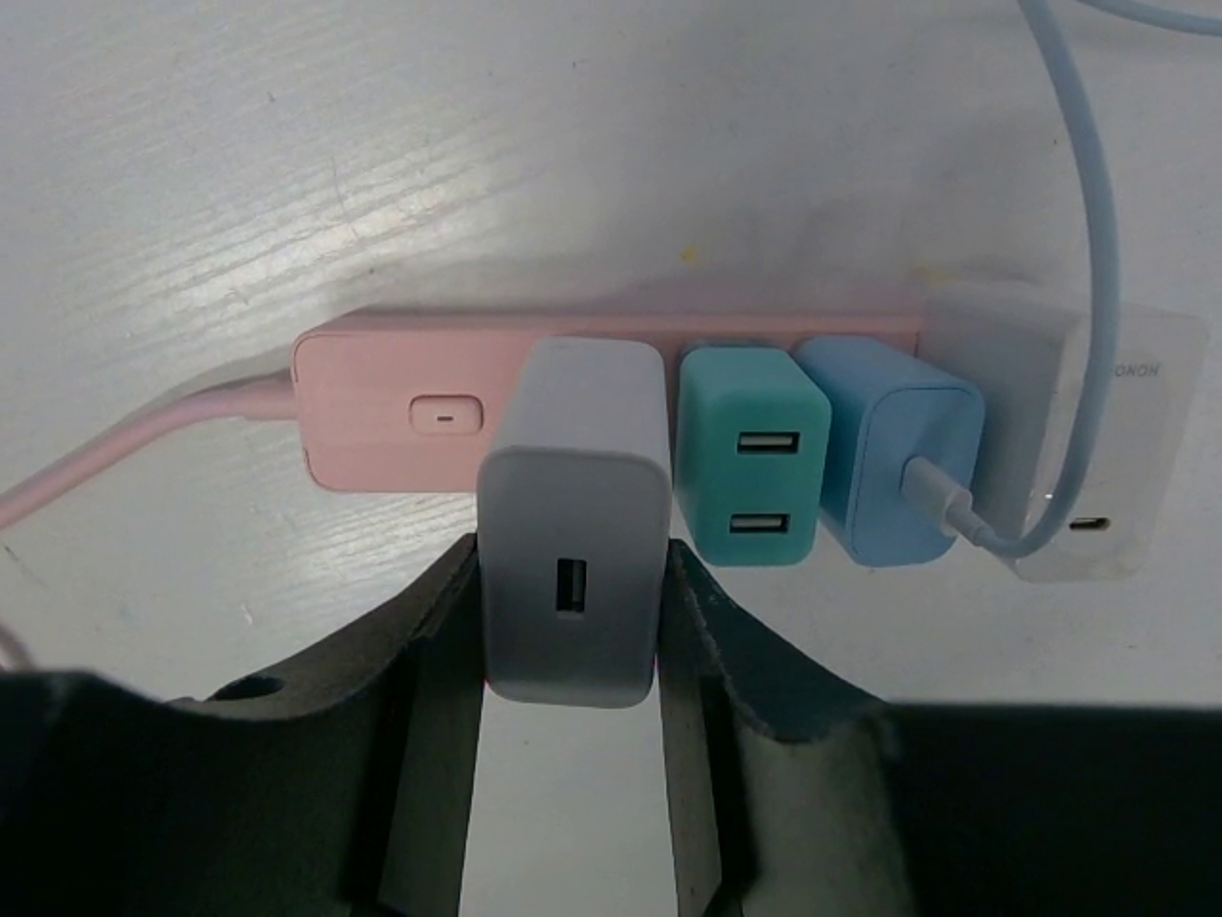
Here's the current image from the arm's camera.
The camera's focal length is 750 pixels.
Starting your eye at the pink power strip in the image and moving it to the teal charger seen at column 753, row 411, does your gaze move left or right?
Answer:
right
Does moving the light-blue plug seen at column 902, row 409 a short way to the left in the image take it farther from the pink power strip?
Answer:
no
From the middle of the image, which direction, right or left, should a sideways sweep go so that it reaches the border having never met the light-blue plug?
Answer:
left
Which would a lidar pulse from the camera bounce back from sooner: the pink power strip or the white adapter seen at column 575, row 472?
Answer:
the white adapter
